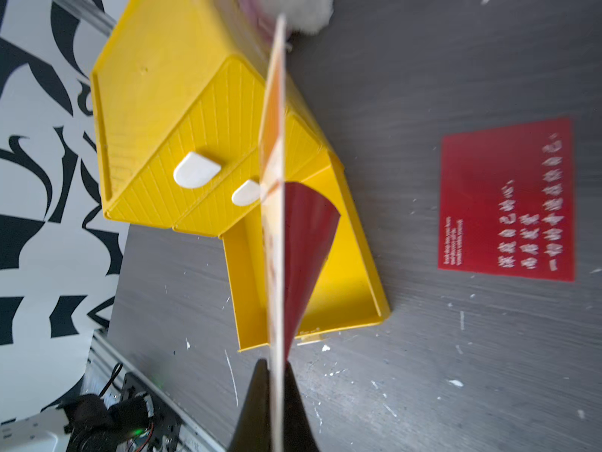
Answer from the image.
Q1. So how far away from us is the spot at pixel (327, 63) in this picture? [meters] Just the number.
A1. 0.398

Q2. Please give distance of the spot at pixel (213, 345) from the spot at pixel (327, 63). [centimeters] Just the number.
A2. 46.9

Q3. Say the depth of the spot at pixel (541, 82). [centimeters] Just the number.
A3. 26.7

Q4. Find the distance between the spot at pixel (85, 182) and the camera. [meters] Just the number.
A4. 0.593

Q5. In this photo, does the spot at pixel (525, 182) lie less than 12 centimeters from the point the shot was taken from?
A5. No

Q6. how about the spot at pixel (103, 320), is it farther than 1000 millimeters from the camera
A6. No

